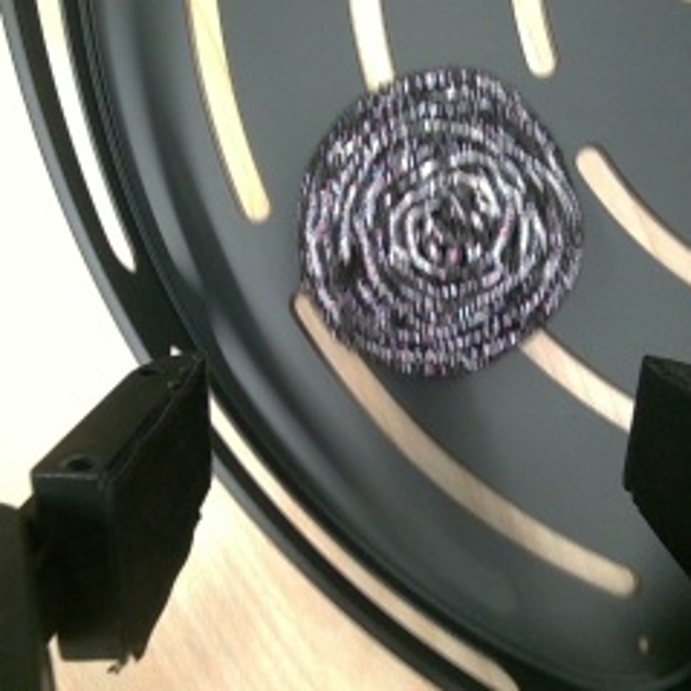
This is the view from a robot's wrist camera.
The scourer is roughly 0.058m across.
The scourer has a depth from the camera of 0.124m.
